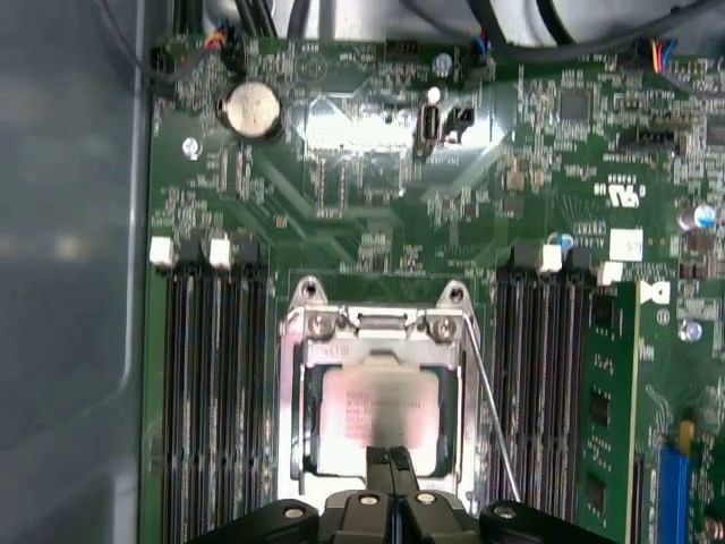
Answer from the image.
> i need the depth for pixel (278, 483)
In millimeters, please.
Roughly 169 mm
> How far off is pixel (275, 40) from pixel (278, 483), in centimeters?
Roughly 16.9 cm
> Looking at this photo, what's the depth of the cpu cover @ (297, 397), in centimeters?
Roughly 16.8 cm
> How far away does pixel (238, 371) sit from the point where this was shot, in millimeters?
Roughly 169 mm
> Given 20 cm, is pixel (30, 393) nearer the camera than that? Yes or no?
Yes
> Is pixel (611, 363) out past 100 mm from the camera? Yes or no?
Yes
